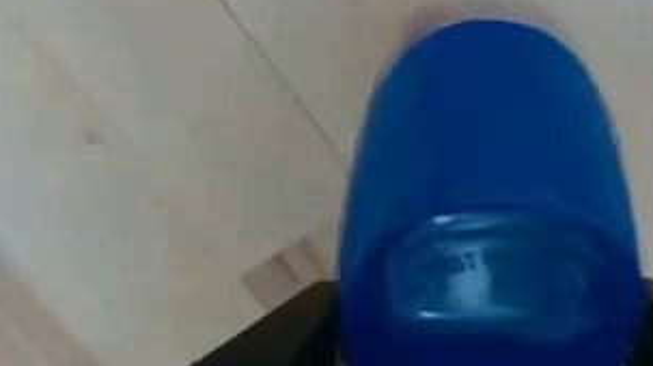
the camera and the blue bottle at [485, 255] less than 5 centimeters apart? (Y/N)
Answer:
N
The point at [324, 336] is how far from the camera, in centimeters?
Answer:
approximately 9.4 centimeters
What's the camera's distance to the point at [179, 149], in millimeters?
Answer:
approximately 183 millimeters
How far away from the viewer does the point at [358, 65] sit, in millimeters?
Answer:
approximately 167 millimeters
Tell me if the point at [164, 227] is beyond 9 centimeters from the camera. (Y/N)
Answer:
Y
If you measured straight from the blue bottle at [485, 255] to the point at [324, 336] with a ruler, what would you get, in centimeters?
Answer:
approximately 2.6 centimeters
